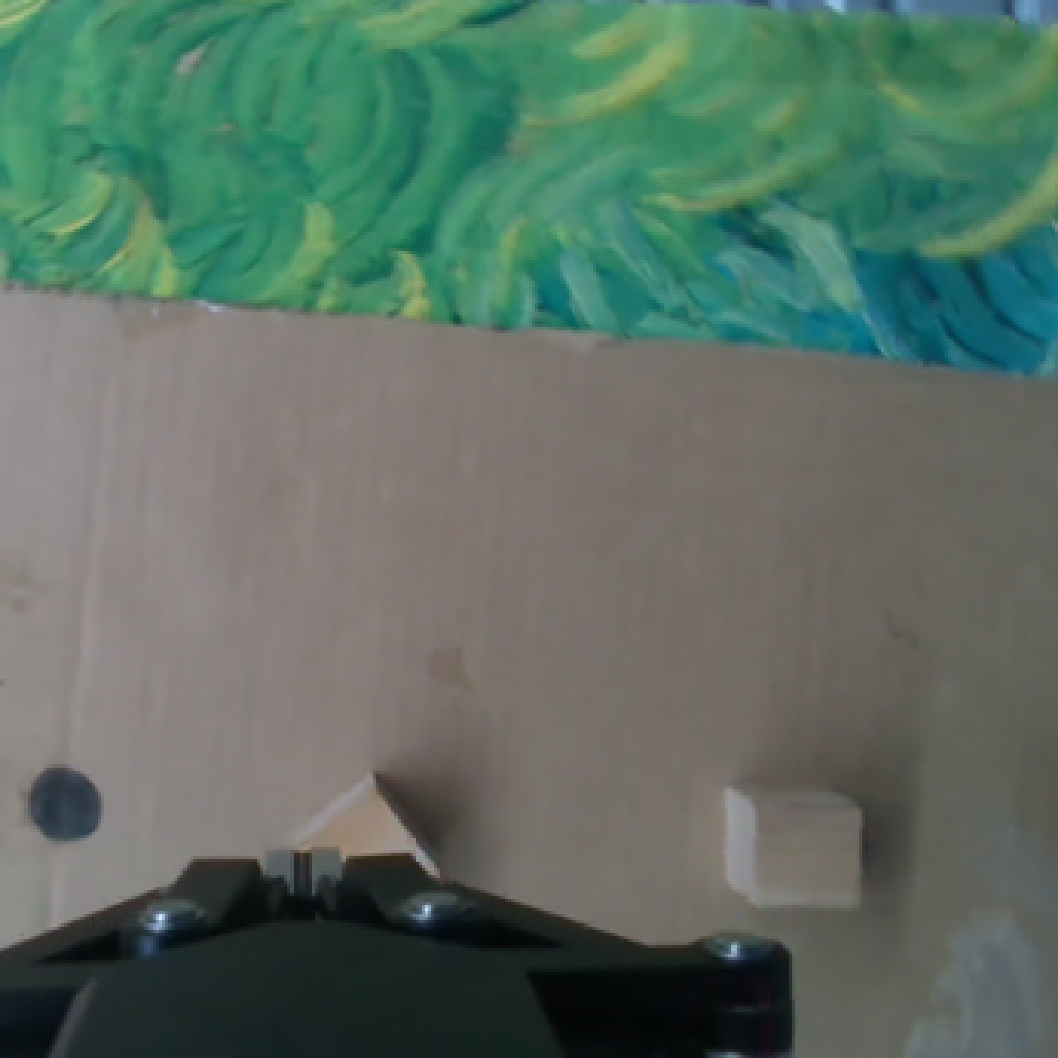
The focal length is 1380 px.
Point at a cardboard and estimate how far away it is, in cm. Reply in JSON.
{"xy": [227, 554], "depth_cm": 41.7}
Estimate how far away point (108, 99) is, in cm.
42.7
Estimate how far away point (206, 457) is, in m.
0.418
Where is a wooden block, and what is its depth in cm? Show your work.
Pixel: (790, 827)
Opposite edges: (726, 847), (860, 847)
Apparent span = 860 - 726 = 134 px
True span: about 3.7 cm
Distance = focal length * true span / apparent span = 1380 * 3.7 / 134 = 38.1 cm
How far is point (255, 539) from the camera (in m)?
0.417
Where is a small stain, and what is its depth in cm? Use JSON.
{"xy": [62, 799], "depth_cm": 41.4}
